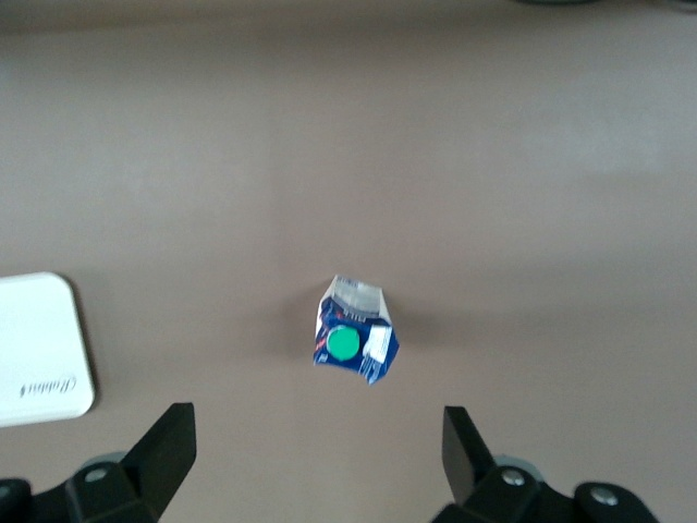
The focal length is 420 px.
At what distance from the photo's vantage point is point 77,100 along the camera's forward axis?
0.580 m

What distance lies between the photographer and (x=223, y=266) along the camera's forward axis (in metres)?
0.610

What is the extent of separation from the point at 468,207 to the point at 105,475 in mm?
563

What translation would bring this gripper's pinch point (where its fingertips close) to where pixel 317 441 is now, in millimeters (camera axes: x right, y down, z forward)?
(-41, 215, 482)

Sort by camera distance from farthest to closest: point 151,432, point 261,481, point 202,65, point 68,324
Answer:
point 261,481 > point 68,324 > point 202,65 > point 151,432

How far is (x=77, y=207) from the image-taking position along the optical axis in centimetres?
59.8

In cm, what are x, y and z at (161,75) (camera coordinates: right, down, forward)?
(-26.1, -25.8, 57.6)

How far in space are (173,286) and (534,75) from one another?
591 mm

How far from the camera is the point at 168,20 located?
1.861 ft

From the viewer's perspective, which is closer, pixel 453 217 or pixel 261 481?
pixel 453 217

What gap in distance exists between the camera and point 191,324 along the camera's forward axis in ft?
2.036

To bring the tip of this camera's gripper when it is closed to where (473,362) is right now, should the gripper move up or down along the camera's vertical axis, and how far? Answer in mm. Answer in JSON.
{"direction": "down", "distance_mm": 89}

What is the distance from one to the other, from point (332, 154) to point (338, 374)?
0.322m

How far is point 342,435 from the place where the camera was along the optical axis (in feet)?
2.116

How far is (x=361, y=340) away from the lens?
434 mm

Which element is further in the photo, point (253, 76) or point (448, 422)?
point (253, 76)

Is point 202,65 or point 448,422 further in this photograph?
point 202,65

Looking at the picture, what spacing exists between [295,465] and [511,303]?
1.352 ft

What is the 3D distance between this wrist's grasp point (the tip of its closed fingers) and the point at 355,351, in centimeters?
27.1

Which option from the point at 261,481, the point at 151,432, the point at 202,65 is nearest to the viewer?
the point at 151,432

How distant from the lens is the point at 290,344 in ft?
2.053

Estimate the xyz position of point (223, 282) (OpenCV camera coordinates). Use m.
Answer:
(-0.185, 0.028, 0.613)

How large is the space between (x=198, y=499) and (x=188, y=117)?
580 mm

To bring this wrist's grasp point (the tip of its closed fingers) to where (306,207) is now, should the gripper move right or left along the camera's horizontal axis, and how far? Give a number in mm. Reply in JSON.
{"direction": "left", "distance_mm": 53}

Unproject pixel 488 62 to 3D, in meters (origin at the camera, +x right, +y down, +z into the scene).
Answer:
(0.189, -0.276, 0.576)

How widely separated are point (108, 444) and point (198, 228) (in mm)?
367

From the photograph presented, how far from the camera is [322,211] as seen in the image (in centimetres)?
60.1
